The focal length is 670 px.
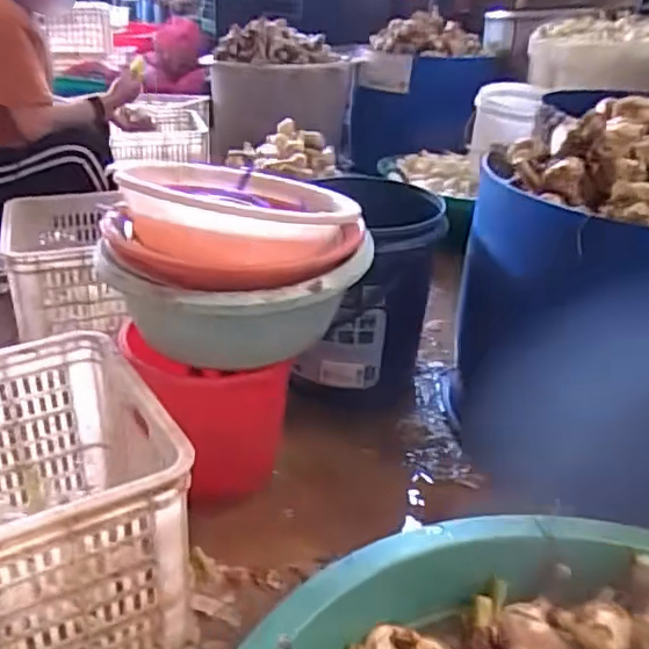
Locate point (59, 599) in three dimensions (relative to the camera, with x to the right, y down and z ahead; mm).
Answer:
(-278, 288, 674)

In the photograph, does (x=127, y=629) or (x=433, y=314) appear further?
(x=433, y=314)

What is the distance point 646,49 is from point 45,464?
1.97 meters

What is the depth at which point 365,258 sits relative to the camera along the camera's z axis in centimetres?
94.2

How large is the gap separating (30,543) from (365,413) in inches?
29.83

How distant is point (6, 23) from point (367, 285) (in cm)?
106.9

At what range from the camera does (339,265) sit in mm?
869

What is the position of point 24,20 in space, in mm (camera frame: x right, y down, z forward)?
(-738, -750, 1568)

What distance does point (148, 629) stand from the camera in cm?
74.7

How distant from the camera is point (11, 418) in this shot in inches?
36.25

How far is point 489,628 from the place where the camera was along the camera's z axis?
728 millimetres

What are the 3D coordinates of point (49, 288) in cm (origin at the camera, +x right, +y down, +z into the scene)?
(-55.4, -7.3, 128.7)

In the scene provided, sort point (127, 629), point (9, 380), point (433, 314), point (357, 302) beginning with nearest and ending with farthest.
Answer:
point (127, 629), point (9, 380), point (357, 302), point (433, 314)

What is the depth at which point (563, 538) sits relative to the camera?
2.523 ft

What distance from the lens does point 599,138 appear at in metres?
1.01

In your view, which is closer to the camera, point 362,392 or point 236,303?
point 236,303

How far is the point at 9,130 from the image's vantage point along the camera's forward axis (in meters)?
1.57

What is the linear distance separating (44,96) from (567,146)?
1199mm

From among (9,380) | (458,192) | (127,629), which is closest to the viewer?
(127,629)

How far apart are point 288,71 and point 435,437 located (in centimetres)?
195.8

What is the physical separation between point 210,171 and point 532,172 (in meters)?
0.51

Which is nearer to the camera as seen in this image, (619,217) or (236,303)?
(236,303)

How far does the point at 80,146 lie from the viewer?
159.4 centimetres
